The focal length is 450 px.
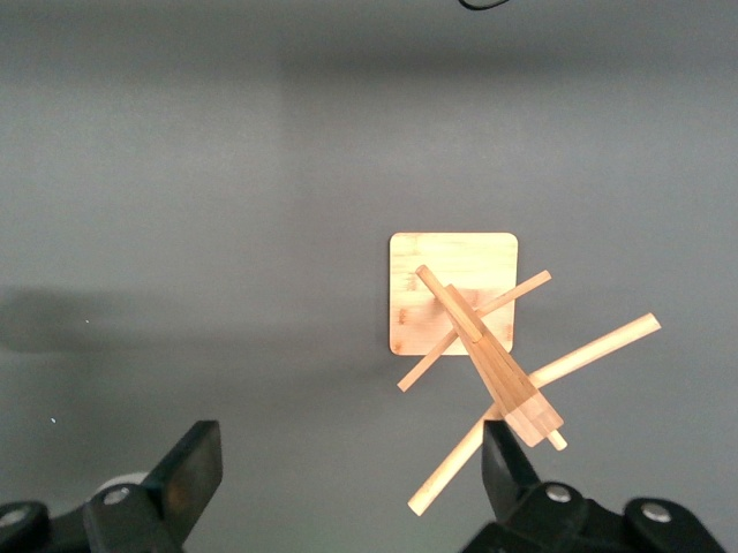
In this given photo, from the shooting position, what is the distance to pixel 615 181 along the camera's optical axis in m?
0.56

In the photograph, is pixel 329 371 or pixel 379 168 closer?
pixel 379 168

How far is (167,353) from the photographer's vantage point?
0.60 m

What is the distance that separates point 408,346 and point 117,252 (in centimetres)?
40.3

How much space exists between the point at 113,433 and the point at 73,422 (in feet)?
0.19

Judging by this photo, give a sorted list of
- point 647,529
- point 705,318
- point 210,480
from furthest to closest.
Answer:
1. point 705,318
2. point 210,480
3. point 647,529

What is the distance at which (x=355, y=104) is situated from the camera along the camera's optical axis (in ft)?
1.80

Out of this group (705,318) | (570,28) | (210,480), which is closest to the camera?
(210,480)

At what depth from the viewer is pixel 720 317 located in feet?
1.92

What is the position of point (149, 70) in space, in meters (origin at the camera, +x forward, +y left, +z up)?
(0.547, 0.276, 0.257)

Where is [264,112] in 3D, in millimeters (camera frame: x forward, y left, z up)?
(553, 134, 207)

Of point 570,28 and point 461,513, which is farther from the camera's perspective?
point 461,513

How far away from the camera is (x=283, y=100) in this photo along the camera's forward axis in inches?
21.66

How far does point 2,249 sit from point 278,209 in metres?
0.37

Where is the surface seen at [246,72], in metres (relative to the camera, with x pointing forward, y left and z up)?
(0.545, 0.155, 0.254)

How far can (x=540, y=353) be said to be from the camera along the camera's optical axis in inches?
23.52

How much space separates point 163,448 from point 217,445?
22.27 inches

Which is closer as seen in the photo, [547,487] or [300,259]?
[547,487]

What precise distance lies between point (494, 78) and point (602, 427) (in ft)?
1.60

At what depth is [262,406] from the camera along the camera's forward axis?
613 mm

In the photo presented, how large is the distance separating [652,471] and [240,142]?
71.7 cm

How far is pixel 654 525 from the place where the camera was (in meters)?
0.09

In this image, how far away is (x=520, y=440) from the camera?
0.61m
